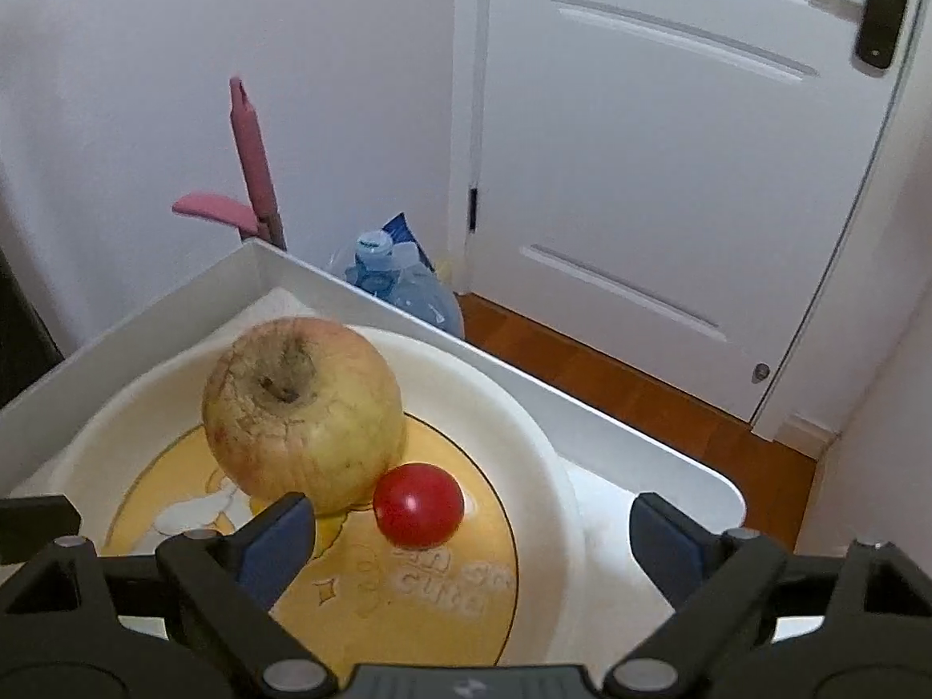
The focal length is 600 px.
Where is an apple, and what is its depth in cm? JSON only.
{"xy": [304, 422], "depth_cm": 19.0}
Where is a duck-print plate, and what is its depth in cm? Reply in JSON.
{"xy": [541, 486], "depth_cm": 21.5}
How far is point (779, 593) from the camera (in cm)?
8.0
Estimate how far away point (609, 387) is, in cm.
132.1
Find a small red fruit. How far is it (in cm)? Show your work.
Position in the image: (418, 503)
Edge pixels: (374, 516), (464, 495)
Apparent size = √((464 - 374)² + (516 - 495)²) = 92 px
Actual size ≈ 3.4 cm
Depth = focal length × actual size / apparent size = 600 × 3.4 / 92 = 22.2 cm
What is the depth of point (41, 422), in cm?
22.2
